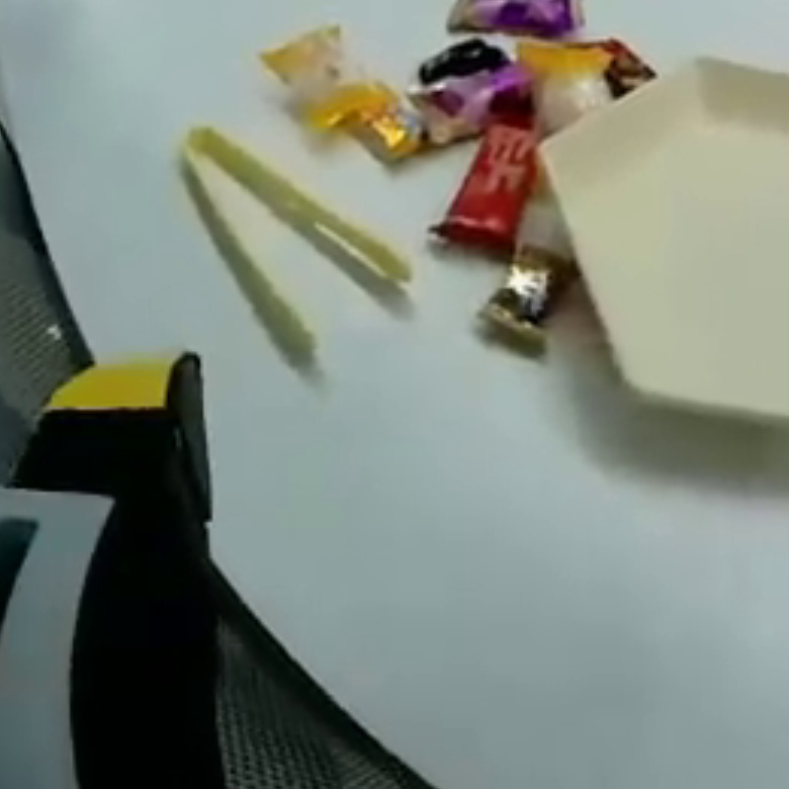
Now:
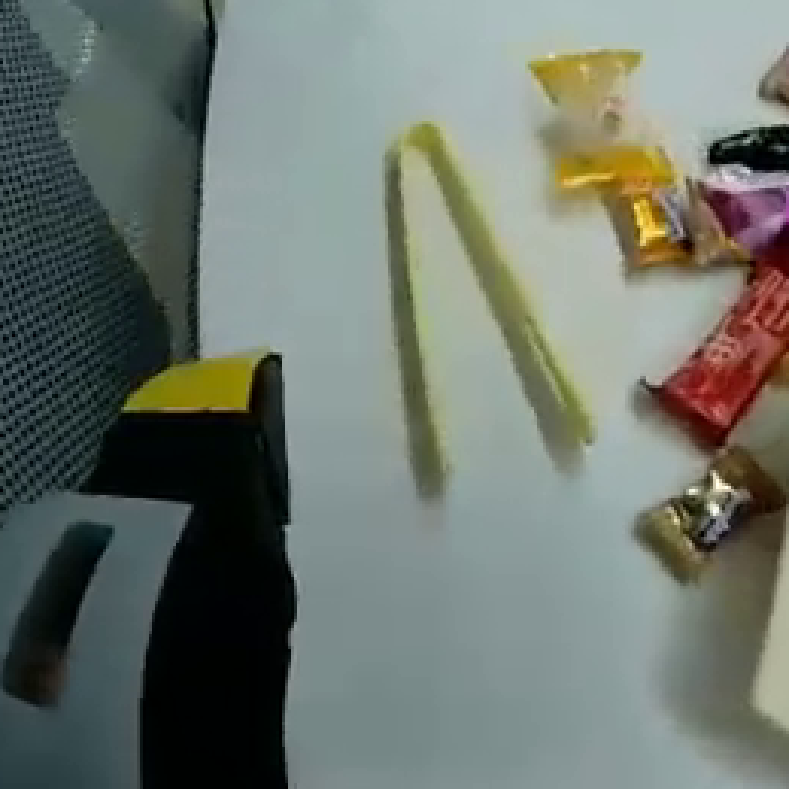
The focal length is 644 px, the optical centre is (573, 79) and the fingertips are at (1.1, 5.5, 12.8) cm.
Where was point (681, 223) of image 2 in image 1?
[415, 123]
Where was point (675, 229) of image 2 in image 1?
[412, 128]
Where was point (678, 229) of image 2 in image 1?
[414, 128]
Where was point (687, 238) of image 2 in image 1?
[423, 131]
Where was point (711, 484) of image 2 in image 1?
[518, 277]
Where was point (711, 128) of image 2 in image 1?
[416, 59]
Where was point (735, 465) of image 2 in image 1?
[531, 259]
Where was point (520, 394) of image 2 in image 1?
[343, 276]
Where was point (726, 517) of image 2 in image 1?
[541, 292]
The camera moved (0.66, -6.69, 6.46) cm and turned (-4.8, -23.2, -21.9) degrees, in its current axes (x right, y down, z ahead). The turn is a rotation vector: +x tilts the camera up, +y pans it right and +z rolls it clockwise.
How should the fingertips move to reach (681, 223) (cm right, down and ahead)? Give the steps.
Match in image 1: (415, 123)
Lens distortion: small
Corrected for the turn = (415, 123) rotated by (4.8, 23.2, 21.9) degrees = (679, 58)
Disparity in y = 58 - 223 = -165 px
Pixels from centre = 58 - 79 = -21 px
Depth = (focal length * move down - pixels from centre * move ahead) / disparity = (644 * (-6.69) - (-21) * 6.46) / (-165) = (-4308.36 - (-135.66)) / (-165) = -4172.7 / (-165) = 25.3 cm
Right of the camera: about 4.4 cm
Down from the camera: about 5.8 cm
From the fingertips = (right, down, depth) - fingertips = (4.4, 5.8, 25.3) - (1.1, 5.5, 12.8) = (3.3, 0.3, 12.5) cm
Is that point where the fingertips would close? no
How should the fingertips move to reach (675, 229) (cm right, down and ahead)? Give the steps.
Match in image 1: (412, 128)
Lens distortion: small
Corrected for the turn = (412, 128) rotated by (4.8, 23.2, 21.9) degrees = (675, 61)
Disparity in y = 61 - 229 = -168 px
Pixels from centre = 61 - 79 = -18 px
Depth = (focal length * move down - pixels from centre * move ahead) / disparity = (644 * (-6.69) - (-18) * 6.46) / (-168) = (-4308.36 - (-116.28)) / (-168) = -4192.08 / (-168) = 25.0 cm
Right of the camera: about 4.1 cm
Down from the camera: about 6.0 cm
From the fingertips = (right, down, depth) - fingertips = (4.1, 6.0, 25.0) - (1.1, 5.5, 12.8) = (3.0, 0.5, 12.2) cm
Is that point where the fingertips would close? no
